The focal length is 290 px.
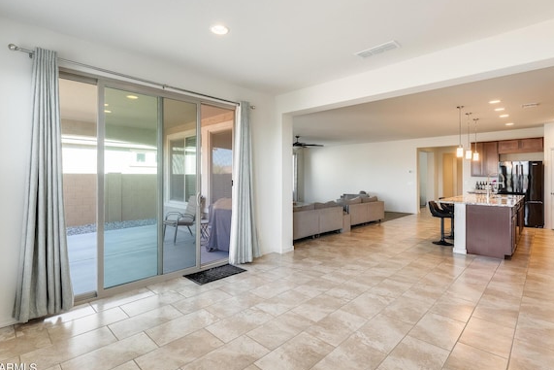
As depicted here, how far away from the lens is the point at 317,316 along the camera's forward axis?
2.83 meters

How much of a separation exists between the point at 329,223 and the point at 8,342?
5345 millimetres

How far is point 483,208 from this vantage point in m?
4.92

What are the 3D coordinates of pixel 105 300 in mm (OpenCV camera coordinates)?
(-1881, 1262, 3201)

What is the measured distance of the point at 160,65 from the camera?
3614 mm

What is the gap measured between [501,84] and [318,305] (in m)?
4.04

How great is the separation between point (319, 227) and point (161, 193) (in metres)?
3.61

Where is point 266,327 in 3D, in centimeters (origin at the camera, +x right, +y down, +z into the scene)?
(-10, 128, 262)

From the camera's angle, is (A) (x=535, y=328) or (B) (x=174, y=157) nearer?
(A) (x=535, y=328)

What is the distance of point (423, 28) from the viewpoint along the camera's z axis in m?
2.73

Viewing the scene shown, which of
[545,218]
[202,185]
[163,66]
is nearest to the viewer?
[163,66]

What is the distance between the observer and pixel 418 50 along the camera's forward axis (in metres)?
3.20

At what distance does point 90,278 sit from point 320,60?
4.04 meters

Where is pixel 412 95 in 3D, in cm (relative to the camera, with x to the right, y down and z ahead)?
(227, -149, 477)

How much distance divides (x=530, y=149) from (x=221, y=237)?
8.62m

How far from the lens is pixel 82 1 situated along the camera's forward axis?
92.0 inches

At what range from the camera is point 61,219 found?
9.10 ft

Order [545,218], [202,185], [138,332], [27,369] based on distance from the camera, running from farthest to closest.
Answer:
1. [545,218]
2. [202,185]
3. [138,332]
4. [27,369]

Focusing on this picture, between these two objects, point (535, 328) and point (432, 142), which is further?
point (432, 142)

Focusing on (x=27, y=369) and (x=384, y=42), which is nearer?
(x=27, y=369)

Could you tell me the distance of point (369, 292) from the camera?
3.38 metres

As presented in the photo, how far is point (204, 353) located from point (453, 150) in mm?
12341

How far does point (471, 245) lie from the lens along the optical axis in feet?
16.5
